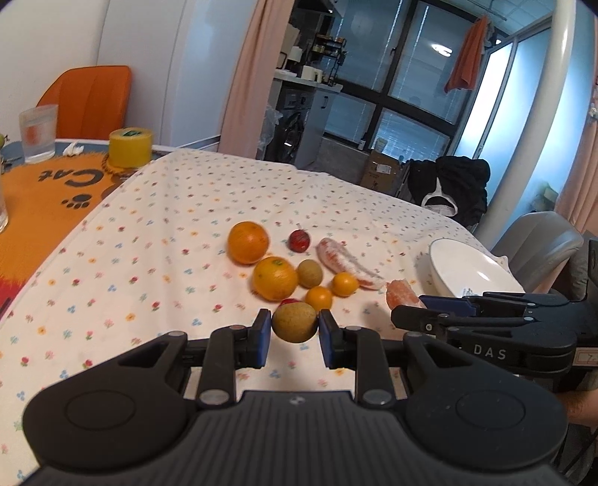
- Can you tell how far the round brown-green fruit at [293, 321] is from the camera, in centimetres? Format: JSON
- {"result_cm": 14.6}
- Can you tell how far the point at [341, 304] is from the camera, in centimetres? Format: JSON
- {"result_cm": 26.6}
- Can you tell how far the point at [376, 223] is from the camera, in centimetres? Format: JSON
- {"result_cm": 43.3}
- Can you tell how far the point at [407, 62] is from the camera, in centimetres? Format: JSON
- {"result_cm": 210.3}
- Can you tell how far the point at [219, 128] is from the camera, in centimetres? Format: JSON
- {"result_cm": 109.9}
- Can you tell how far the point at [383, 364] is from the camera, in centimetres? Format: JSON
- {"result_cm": 7.5}
